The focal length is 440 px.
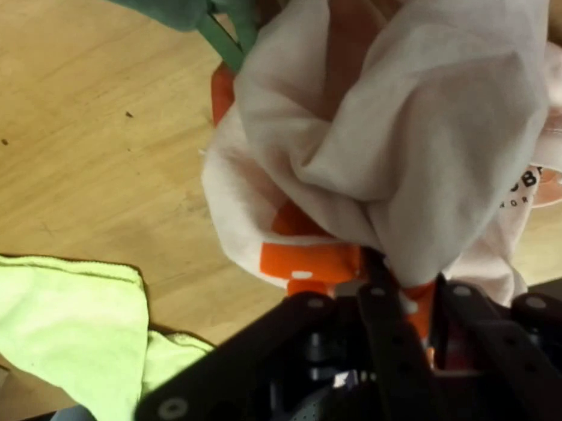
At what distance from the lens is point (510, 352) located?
3.54 inches

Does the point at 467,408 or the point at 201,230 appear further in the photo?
the point at 201,230

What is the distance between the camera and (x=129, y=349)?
0.444 metres

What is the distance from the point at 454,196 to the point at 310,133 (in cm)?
5.2

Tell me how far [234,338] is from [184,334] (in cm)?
38.1

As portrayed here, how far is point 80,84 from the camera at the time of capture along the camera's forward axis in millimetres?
282

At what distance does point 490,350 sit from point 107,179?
300 millimetres

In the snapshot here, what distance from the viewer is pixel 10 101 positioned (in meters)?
0.295

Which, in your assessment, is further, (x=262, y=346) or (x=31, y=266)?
(x=31, y=266)

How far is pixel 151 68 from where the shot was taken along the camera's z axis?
270mm

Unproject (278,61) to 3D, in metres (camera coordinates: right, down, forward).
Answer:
(-0.001, -0.054, 0.161)

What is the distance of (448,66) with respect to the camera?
0.132 metres

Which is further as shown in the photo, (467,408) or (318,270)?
(318,270)

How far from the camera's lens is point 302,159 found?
0.483 ft

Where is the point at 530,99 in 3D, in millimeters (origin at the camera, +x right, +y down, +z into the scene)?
(74, -33, 126)

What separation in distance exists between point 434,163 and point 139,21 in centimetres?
19.7

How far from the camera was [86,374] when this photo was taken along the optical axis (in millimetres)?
450

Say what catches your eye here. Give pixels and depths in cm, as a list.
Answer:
- yellow-green cloth [61,325]: 43.2 cm
